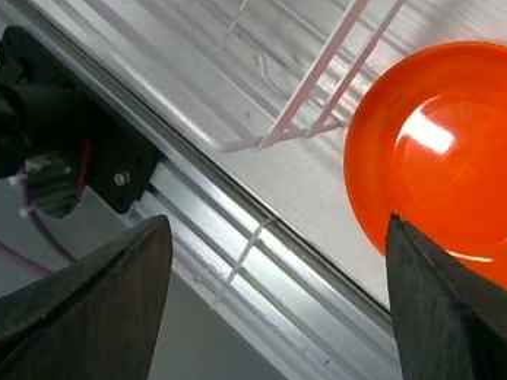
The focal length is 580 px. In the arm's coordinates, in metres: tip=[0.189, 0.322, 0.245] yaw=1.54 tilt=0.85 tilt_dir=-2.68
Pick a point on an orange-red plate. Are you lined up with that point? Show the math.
Orange-red plate: pixel (471, 141)
Spot straight below the gripper: (472, 140)
Error right in the image: about -0.001 m
Error up in the image: about -0.001 m
Image right, in the arm's axes = (cos(yaw), sin(yaw)) = (cos(1.54), sin(1.54)) = (0.031, 1.000)
Image up, in the arm's axes = (-sin(yaw), cos(yaw)) = (-1.000, 0.031)
Move = error right * image right + error up * image up = -0.001 * (0.031, 1.000) + (-0.001) * (-1.000, 0.031) = (0.001, -0.001) m
Target = tip + move = (0.189, 0.322) + (0.001, -0.001) = (0.190, 0.321) m
Length of the move = sqrt(0.001^2 + (-0.001)^2) = 0.001 m
Lined up (within 0.02 m)? 0.001 < 0.02, so yes
